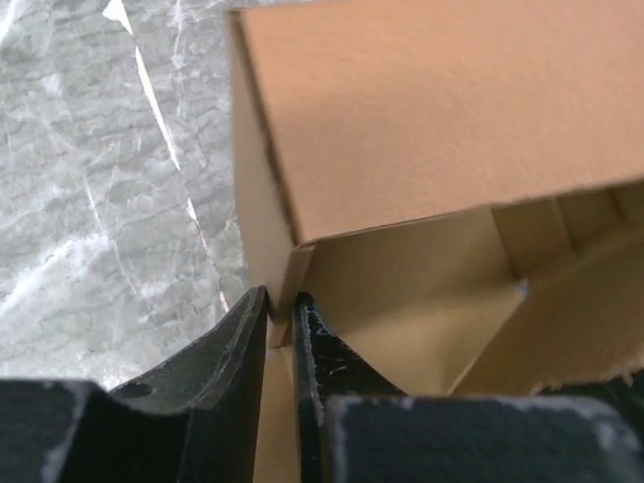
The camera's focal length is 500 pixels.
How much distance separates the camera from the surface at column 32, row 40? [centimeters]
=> 20.7 centimeters
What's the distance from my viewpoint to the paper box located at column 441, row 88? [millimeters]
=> 104 millimeters
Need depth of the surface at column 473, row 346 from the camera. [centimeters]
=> 20.1 centimeters
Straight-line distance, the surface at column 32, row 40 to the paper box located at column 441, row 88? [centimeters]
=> 19.0 centimeters
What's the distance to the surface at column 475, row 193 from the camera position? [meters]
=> 0.097 meters
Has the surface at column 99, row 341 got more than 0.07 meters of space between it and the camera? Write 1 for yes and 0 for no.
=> 1
